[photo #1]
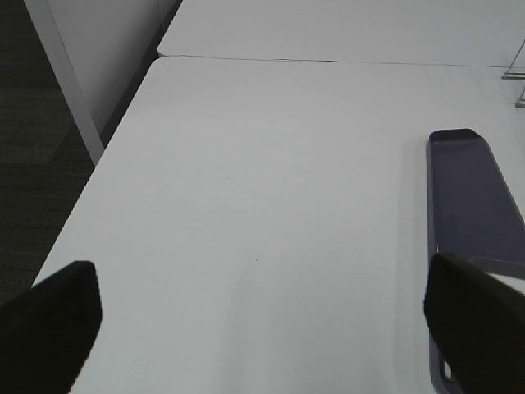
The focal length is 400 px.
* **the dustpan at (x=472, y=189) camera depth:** 492 millimeters
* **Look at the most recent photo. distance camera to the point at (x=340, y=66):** 675 millimeters
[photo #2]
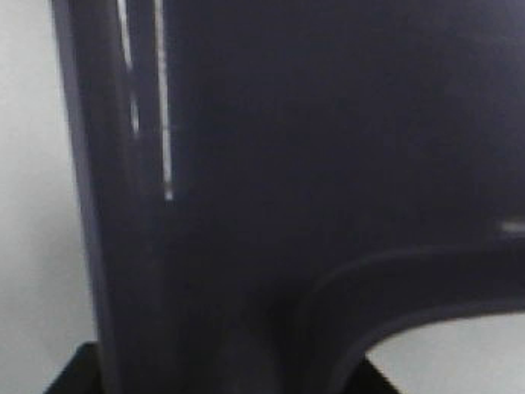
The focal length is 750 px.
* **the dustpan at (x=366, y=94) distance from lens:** 125 millimeters
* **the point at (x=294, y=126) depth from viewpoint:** 125 millimeters
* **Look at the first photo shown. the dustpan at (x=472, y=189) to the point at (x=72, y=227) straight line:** 473 millimeters
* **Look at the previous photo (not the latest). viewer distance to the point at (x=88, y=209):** 483 millimeters
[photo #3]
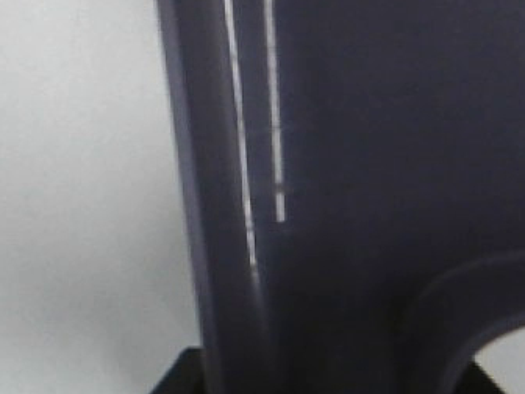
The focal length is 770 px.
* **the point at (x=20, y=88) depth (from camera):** 152 millimeters
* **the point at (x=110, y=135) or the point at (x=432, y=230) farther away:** The point at (x=110, y=135)
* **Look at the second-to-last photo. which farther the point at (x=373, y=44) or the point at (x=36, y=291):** The point at (x=36, y=291)
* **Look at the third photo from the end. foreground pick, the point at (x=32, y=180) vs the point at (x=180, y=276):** The point at (x=180, y=276)
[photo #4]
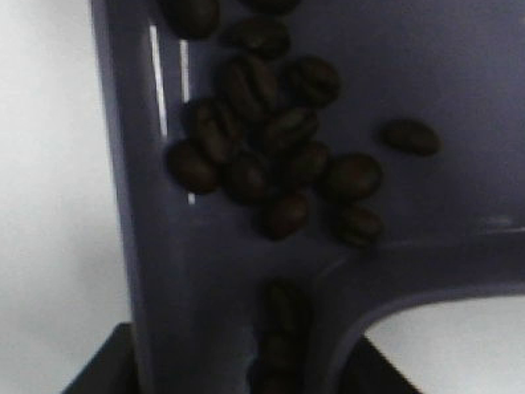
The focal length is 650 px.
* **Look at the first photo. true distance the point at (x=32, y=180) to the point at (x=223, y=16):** 1038 millimeters
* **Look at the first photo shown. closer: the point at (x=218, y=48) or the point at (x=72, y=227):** The point at (x=72, y=227)
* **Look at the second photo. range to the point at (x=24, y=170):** 139 millimeters
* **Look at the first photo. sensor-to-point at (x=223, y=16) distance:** 793 millimeters
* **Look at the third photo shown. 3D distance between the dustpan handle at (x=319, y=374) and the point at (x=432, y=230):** 32 millimeters
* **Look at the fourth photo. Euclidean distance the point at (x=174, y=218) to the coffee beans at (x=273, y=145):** 24 millimeters
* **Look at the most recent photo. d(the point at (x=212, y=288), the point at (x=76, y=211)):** 31 millimeters
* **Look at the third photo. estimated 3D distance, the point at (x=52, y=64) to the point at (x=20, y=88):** 8 millimeters
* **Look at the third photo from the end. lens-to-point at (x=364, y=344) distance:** 137 millimeters
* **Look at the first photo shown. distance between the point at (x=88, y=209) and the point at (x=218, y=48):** 379 millimeters
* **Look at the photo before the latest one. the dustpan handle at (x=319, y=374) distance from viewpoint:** 134 millimeters
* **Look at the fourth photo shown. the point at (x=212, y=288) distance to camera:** 130 millimeters
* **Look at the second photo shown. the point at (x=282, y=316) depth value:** 133 millimeters
